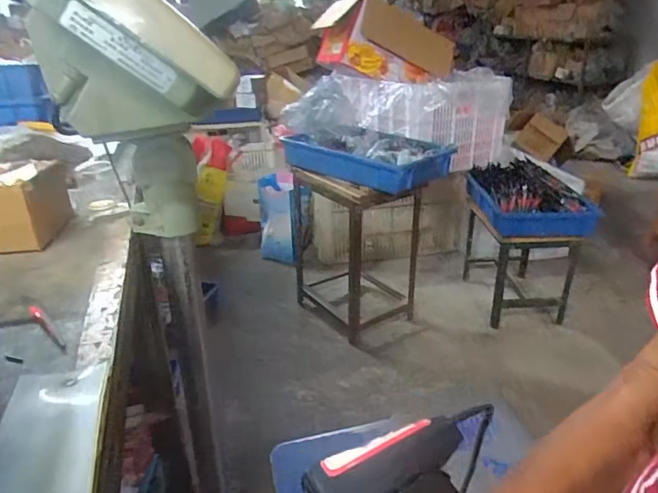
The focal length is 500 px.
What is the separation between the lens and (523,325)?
1495 mm

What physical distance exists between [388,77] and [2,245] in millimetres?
1488

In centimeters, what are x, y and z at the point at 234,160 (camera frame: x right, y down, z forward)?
(-39.7, -36.8, 215.0)

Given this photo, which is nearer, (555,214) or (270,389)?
(270,389)

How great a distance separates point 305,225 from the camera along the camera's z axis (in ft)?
6.33

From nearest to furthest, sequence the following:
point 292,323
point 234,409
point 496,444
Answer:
point 496,444, point 234,409, point 292,323

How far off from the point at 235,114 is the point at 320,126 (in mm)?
1172

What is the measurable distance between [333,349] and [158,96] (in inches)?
42.57

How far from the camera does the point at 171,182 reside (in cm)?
50.3

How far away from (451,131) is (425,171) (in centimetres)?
45.2

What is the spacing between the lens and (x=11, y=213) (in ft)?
1.64

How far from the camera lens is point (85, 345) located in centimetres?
37.7

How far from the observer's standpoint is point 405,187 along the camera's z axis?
124.9 centimetres

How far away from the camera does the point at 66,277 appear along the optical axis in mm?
477

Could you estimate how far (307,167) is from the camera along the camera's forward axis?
53.38 inches

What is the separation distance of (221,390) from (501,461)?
25.21 inches

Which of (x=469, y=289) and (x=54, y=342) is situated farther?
(x=469, y=289)

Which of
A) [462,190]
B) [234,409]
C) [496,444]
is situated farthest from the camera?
[462,190]

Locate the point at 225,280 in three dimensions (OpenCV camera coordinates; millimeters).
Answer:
(-336, 113, 1660)

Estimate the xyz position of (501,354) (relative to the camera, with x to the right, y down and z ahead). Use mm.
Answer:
(476, 297, 1348)

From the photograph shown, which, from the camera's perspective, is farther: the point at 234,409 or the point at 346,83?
the point at 346,83

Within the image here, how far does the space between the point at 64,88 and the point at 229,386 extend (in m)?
0.92

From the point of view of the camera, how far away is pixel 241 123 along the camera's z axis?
262.7cm
